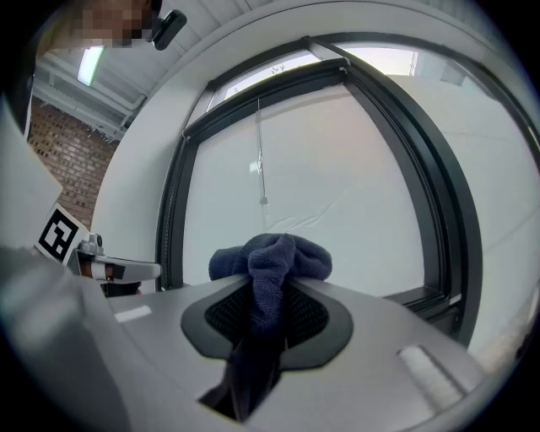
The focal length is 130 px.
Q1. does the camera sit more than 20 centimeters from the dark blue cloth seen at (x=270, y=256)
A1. no

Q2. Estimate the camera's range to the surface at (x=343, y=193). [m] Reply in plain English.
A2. The camera sees the surface at (x=343, y=193) at a depth of 0.282 meters.

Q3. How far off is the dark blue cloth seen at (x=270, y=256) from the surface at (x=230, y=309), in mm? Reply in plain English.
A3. The direct distance between the surface at (x=230, y=309) and the dark blue cloth seen at (x=270, y=256) works out to 45 millimeters.

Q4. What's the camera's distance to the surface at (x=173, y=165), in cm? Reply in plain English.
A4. The z-distance from the camera to the surface at (x=173, y=165) is 53.6 centimeters.

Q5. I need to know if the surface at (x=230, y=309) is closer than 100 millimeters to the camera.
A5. yes

